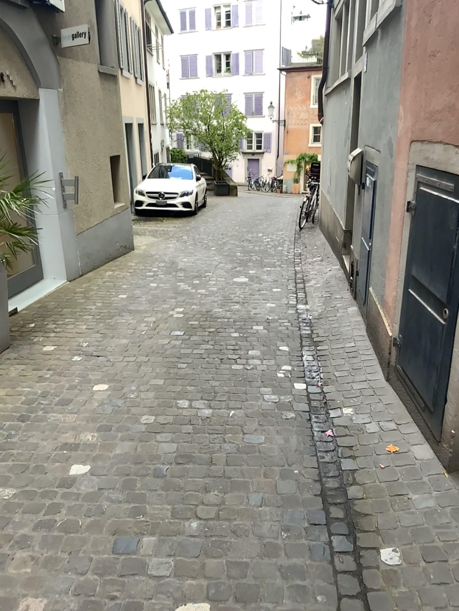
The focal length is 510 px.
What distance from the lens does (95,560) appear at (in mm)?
1962

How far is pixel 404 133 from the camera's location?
2.88 metres

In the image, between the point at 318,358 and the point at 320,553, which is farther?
the point at 318,358

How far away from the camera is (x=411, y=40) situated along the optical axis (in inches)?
103

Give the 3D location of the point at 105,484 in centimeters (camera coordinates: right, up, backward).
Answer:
(-58, -88, -241)

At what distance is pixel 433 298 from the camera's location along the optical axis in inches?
100

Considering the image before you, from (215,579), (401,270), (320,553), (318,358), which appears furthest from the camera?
(318,358)

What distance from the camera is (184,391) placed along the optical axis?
3.38m

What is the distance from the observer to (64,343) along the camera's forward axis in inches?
164

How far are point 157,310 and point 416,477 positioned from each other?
308 cm

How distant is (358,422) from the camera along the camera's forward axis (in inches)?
115

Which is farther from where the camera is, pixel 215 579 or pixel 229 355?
pixel 229 355

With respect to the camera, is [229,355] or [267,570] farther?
[229,355]

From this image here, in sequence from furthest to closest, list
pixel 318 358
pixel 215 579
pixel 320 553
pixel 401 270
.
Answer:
pixel 318 358
pixel 401 270
pixel 320 553
pixel 215 579

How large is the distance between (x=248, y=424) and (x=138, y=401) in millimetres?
747

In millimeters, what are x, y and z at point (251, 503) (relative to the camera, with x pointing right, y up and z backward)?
(101, -921, -2291)

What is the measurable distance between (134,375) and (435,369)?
6.63ft

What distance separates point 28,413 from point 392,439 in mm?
2112

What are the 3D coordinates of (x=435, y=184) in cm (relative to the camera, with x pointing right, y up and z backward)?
(101, 56, -250)

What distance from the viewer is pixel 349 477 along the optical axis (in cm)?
245

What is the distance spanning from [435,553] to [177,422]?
1527mm

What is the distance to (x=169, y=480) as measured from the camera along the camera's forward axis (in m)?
2.46

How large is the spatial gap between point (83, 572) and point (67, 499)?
0.46 metres
